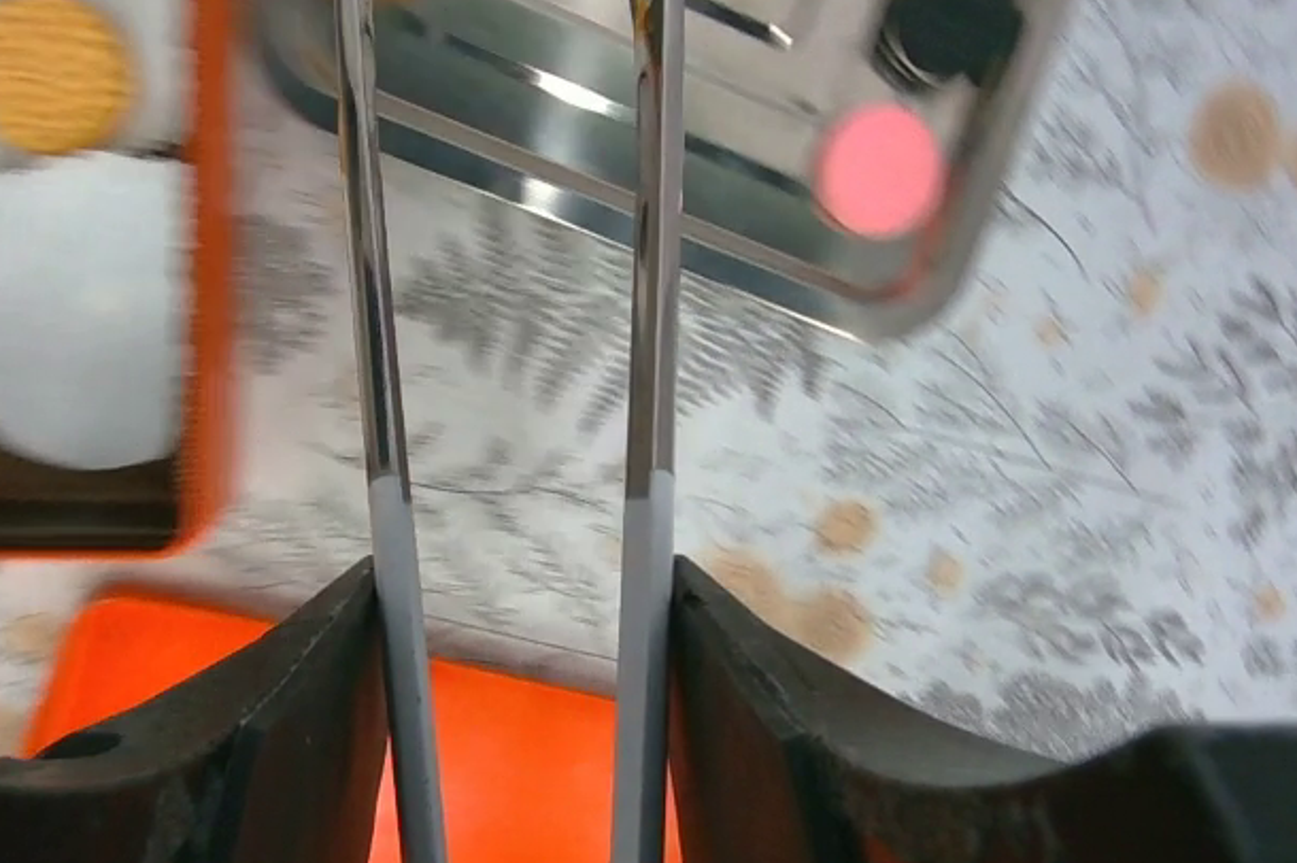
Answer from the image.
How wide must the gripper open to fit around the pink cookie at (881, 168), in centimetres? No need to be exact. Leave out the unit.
5
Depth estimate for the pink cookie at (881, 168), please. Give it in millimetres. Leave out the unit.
318
